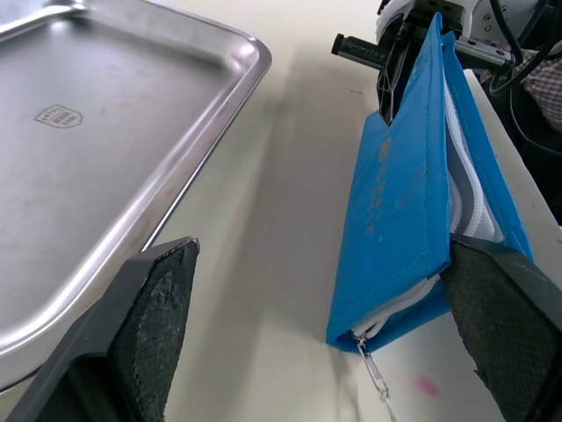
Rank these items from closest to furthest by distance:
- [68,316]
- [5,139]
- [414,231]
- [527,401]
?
[527,401], [414,231], [68,316], [5,139]

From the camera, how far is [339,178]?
223 millimetres

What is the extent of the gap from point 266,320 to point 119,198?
4.00 inches

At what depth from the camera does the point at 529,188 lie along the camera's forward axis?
0.912 ft

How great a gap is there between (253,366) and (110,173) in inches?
5.26

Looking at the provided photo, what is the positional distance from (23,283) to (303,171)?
15.6 cm

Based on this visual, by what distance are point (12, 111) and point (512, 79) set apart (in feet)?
1.142

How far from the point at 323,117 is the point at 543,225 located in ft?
0.593

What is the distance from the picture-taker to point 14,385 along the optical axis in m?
0.111

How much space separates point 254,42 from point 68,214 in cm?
20.5

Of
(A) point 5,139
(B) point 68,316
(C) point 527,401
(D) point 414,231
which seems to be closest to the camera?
(C) point 527,401

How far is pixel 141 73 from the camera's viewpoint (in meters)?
0.275

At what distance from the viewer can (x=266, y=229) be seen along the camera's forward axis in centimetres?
18.4

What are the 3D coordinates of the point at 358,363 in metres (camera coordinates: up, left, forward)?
(-0.067, -0.033, 0.150)

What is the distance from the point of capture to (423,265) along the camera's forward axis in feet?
0.308

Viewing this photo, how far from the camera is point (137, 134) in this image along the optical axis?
0.736ft

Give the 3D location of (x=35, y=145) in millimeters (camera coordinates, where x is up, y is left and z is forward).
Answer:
(38, 146, 202)

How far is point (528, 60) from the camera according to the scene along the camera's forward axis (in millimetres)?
289

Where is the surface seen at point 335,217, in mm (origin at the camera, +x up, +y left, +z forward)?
(-5, -30, 199)

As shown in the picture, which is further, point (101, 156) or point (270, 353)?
point (101, 156)

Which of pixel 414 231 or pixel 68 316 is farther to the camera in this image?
pixel 68 316

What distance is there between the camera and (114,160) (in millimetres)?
205

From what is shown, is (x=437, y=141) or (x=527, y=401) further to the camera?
(x=437, y=141)
